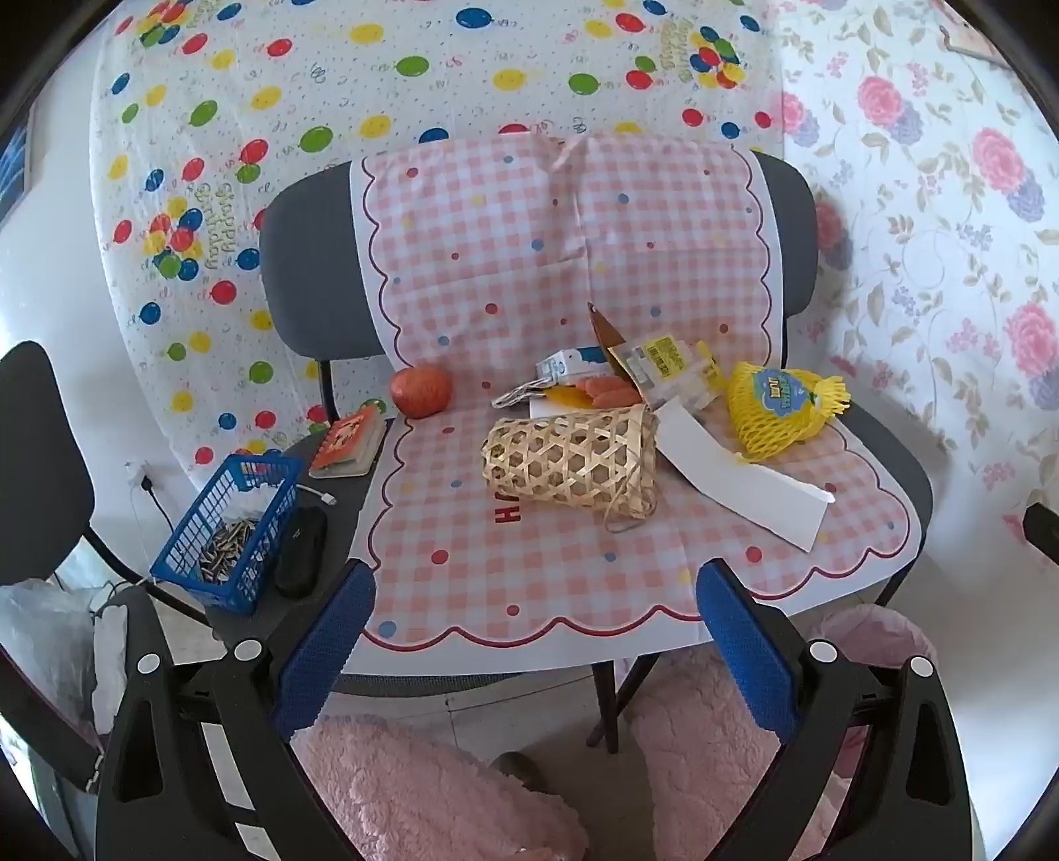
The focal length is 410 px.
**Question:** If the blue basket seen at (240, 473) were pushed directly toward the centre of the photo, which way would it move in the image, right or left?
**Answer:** right

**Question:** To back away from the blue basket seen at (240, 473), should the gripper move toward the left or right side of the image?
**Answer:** right

